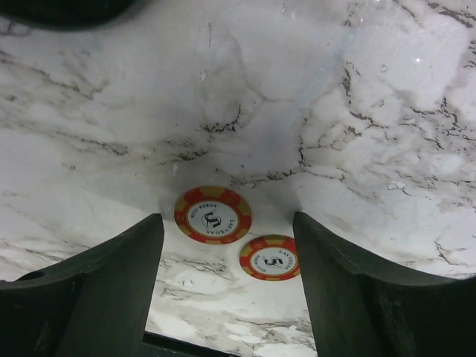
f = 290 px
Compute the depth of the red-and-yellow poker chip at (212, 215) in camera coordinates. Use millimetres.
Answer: 152
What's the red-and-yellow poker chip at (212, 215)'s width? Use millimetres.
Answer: 40
